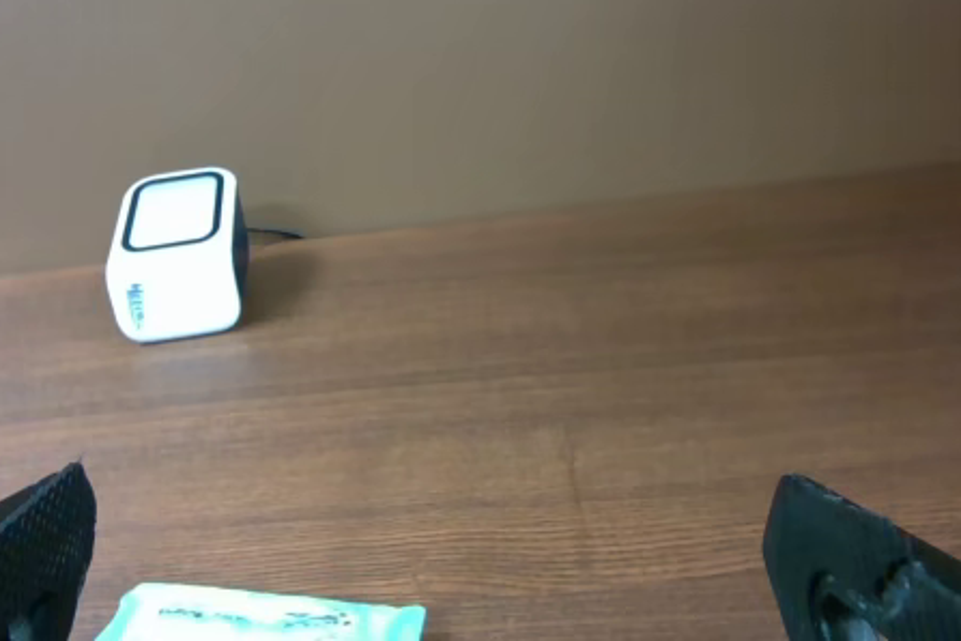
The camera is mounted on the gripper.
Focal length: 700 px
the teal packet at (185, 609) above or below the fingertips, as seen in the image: below
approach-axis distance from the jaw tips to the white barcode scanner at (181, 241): 38 centimeters
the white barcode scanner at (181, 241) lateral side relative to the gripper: left
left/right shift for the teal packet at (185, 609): 9 centimeters to the left
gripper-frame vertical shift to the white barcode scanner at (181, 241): 13 centimeters down
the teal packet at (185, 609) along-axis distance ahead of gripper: 11 centimeters
